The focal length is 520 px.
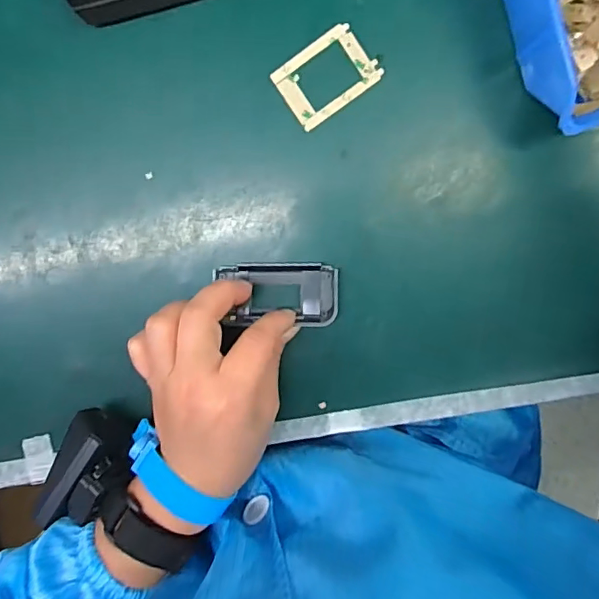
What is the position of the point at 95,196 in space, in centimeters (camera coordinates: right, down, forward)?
(-12.8, -6.5, 32.4)

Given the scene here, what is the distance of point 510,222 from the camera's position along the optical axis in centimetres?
32.3

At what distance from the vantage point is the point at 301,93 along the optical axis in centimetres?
30.9

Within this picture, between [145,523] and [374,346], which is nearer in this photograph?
[145,523]

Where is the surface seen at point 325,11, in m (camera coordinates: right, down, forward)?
(0.015, -0.166, 0.301)

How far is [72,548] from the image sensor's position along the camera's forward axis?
0.306 meters

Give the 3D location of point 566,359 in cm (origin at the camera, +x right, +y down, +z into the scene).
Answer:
(16.3, 3.6, 32.8)

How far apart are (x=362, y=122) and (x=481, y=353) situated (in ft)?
0.524

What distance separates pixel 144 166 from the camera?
32.1 cm

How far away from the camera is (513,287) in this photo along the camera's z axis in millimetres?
331

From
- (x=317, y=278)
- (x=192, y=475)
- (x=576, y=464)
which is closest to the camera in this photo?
(x=192, y=475)

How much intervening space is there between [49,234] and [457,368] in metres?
0.274

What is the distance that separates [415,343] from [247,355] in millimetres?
114

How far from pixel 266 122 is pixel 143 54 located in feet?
0.279

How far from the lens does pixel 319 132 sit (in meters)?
0.314

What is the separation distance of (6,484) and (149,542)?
12.7 cm

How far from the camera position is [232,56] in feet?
1.013

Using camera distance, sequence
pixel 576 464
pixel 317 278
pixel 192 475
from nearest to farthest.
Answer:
pixel 192 475 < pixel 317 278 < pixel 576 464

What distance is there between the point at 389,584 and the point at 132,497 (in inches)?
6.12

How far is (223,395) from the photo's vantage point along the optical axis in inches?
10.65

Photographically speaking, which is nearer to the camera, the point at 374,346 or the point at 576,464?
the point at 374,346

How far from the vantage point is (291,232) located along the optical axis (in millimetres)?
324

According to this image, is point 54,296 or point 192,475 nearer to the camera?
point 192,475
